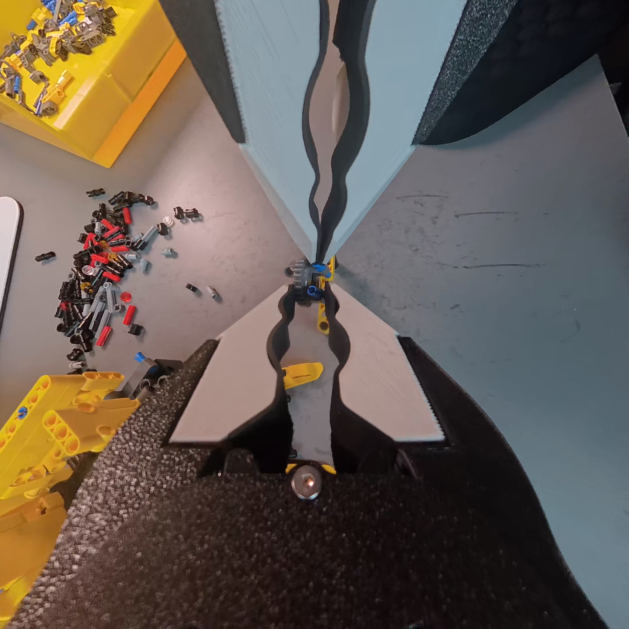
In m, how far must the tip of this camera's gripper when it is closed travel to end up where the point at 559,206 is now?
0.163

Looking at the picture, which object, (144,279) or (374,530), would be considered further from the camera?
(144,279)

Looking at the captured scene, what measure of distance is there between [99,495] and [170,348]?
6.28 inches

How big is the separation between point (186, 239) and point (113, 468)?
19.7 cm

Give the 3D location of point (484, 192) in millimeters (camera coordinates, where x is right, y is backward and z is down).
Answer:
(114, -177, -82)

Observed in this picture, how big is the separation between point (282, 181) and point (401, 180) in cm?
13.3

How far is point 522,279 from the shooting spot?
0.160m

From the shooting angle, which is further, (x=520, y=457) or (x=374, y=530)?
(x=520, y=457)

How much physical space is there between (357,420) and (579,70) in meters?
0.285

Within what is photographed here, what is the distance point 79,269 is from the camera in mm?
223

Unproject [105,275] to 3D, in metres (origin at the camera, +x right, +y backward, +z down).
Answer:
(-0.174, -0.220, -0.032)

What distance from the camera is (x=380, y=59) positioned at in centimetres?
7.2

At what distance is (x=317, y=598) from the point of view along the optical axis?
3.9 centimetres

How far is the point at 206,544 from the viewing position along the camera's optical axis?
4.4 centimetres

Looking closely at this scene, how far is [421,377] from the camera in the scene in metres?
0.080

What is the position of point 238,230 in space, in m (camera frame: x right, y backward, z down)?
(-0.060, -0.211, -0.067)

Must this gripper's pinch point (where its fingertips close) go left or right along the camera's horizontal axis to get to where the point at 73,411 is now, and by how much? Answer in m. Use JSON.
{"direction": "left", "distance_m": 0.105}

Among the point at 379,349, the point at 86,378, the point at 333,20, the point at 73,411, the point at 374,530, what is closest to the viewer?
the point at 374,530

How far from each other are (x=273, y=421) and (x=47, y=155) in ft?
1.294

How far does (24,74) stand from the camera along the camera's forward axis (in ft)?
1.035

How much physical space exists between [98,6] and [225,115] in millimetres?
445

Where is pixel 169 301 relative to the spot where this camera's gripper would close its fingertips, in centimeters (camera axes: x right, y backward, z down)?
(-11.4, -5.5, 0.4)

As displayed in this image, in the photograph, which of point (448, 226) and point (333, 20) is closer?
point (448, 226)

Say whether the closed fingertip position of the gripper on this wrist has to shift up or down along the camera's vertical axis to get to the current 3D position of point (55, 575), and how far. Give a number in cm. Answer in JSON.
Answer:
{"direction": "down", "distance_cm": 5.7}

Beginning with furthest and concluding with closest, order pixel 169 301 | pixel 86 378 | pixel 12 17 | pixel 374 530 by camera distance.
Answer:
pixel 12 17
pixel 169 301
pixel 86 378
pixel 374 530

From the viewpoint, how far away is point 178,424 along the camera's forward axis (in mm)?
66

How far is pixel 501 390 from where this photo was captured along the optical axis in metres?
0.149
